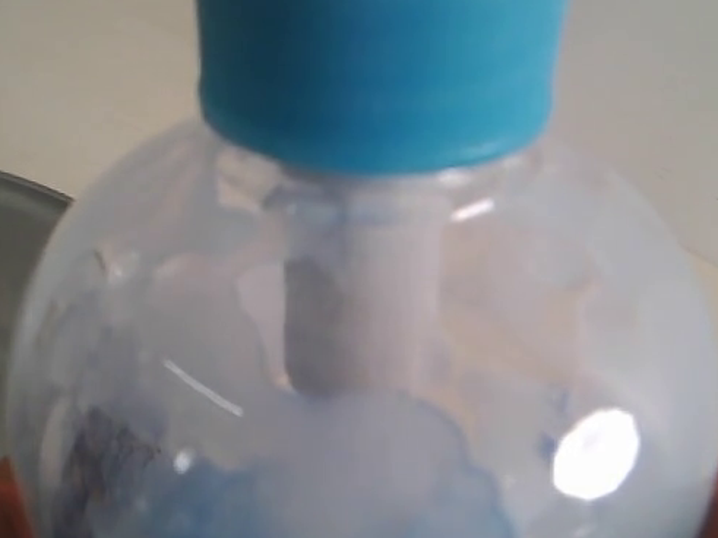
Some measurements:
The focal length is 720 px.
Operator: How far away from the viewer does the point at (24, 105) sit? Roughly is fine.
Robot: 38 centimetres
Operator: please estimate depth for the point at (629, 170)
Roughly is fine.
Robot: 51 centimetres
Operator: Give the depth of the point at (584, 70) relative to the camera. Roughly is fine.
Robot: 49 centimetres
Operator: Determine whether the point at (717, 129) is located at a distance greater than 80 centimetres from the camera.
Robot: no
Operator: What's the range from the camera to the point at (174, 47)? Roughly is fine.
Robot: 49 centimetres
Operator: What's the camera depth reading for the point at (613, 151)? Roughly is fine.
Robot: 51 centimetres
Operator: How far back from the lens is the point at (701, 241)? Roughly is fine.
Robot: 52 centimetres
